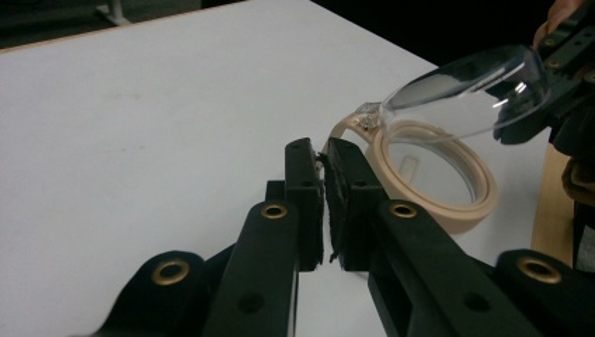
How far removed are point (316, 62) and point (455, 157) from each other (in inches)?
11.17

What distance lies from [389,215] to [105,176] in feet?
0.763

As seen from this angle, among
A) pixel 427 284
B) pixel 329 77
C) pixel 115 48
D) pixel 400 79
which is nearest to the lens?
pixel 427 284

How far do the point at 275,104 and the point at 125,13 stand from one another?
1.816m

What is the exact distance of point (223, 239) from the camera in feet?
0.724

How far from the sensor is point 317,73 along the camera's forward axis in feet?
1.362

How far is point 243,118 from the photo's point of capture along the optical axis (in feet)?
1.032

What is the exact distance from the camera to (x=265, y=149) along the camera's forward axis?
29.2cm

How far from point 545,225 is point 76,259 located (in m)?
0.417

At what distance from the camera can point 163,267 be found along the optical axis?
6.1cm

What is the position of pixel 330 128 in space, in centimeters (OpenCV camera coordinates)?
(3.6, -4.5, 33.9)

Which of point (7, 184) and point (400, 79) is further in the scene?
point (400, 79)

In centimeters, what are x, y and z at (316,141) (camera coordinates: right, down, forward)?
(2.0, -2.9, 31.9)

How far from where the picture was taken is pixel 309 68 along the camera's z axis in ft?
1.376

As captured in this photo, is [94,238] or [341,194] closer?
[341,194]

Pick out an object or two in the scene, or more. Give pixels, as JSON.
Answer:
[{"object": "beige ring", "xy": [449, 204]}]

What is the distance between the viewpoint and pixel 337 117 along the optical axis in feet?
1.171

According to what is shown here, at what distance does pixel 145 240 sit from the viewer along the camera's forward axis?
207 millimetres
